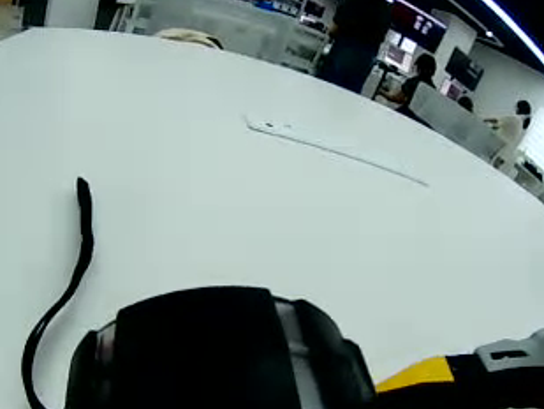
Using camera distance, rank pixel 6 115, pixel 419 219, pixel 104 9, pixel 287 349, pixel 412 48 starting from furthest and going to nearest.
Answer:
pixel 104 9, pixel 412 48, pixel 419 219, pixel 6 115, pixel 287 349

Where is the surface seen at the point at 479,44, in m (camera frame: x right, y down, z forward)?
(3.996, -3.331, 5.935)

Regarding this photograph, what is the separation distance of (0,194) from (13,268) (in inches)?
2.91

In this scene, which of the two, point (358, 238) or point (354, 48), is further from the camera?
point (354, 48)

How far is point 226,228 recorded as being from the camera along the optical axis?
249mm

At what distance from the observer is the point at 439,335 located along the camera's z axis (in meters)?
0.241

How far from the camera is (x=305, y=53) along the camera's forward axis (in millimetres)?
3149

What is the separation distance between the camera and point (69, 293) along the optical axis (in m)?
0.147

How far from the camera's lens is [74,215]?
20.6 cm

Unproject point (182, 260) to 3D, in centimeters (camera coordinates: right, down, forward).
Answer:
(-5.1, 3.1, 20.7)

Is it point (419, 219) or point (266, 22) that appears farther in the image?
point (266, 22)

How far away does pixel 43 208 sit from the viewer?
0.202m

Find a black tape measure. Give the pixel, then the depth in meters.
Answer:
(212, 406), 0.063 meters

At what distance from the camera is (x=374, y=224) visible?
0.344m

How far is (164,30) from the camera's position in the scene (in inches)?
38.74

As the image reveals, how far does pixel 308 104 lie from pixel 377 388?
1.910 feet

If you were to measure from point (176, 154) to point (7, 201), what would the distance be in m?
0.152

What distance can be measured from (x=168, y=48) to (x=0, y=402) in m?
0.800
